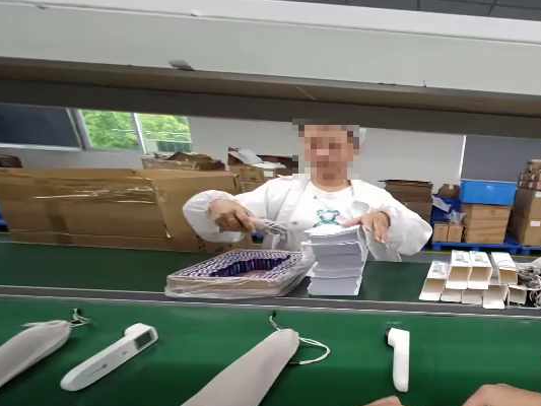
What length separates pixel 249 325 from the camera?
0.643 m

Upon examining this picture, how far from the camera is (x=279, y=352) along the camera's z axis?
0.466 m

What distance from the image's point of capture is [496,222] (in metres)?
2.767

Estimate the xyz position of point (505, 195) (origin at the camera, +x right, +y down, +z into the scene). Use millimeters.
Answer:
(2269, -214, 2749)

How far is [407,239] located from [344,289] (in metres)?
0.269

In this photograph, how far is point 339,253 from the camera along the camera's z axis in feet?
2.256

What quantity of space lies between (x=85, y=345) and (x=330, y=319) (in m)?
0.407

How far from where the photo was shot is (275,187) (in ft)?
3.707

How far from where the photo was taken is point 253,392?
16.13 inches

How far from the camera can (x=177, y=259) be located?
1.378m

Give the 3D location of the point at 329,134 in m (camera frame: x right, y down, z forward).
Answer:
(0.175, -0.275, 1.050)

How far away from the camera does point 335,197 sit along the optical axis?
43.07 inches

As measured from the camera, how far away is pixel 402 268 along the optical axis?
96.9 cm

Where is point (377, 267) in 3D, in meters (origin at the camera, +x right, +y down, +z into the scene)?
(0.324, 0.274, 1.028)
